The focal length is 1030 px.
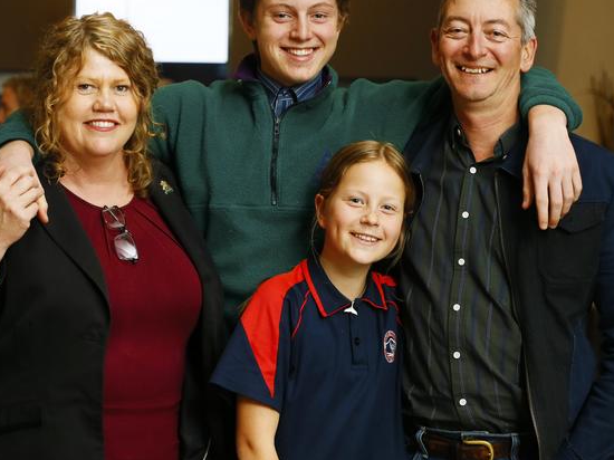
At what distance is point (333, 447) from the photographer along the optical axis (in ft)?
6.98

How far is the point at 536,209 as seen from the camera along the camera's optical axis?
2.16 m

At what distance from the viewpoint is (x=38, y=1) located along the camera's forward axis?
767 cm

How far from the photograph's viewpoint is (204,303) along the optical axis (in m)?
2.25

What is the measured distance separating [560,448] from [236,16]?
481cm

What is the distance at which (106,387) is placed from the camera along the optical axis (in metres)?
2.12

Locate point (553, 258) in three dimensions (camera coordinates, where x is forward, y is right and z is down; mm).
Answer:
(2155, 515, 60)

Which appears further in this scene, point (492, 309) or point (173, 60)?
point (173, 60)

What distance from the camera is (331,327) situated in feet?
7.12

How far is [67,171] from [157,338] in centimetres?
41

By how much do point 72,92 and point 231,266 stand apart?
1.75ft

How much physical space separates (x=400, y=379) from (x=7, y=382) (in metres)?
0.83

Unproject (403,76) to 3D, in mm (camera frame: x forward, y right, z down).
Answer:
(7774, 728, -1158)

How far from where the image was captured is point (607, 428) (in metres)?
2.17

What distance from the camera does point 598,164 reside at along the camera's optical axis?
2.17 meters

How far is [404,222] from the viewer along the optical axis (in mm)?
2269

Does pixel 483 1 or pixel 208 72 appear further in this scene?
pixel 208 72

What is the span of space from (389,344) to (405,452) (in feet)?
0.82

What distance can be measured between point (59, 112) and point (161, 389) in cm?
63

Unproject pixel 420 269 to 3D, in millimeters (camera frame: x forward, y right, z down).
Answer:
(2235, 246, 86)
